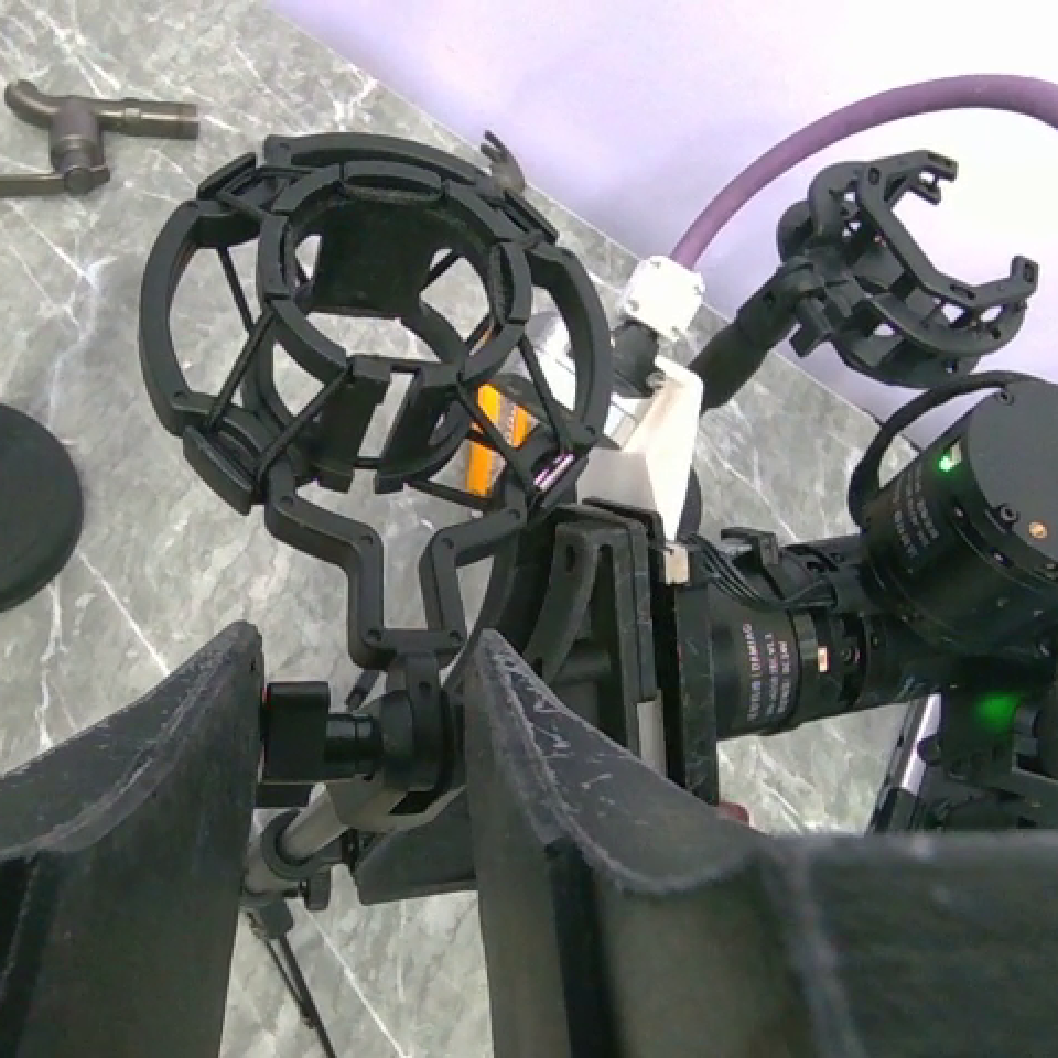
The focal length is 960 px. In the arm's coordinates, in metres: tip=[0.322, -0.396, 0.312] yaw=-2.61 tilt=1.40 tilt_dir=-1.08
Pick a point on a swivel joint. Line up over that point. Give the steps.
Swivel joint: at (422, 728)
Where the gripper would land: (339, 693)
Error right in the picture ≈ 0.011 m
Error up in the picture ≈ -0.010 m
Picture right, in the arm's axes = (cos(yaw), sin(yaw)) = (cos(-2.61), sin(-2.61)) = (-0.862, -0.507)
Picture up, in the arm's axes = (-sin(yaw), cos(yaw)) = (0.507, -0.862)
Move = error right * picture right + error up * picture up = 0.011 * (-0.862, -0.507) + (-0.010) * (0.507, -0.862) = (-0.015, 0.003) m
Target = tip + move = (0.322, -0.396) + (-0.015, 0.003) = (0.307, -0.393) m
Distance to move = sqrt((-0.015)^2 + 0.003^2) = 0.015 m
Lined up before moving (within 0.02 m)? 0.015 < 0.02, so yes
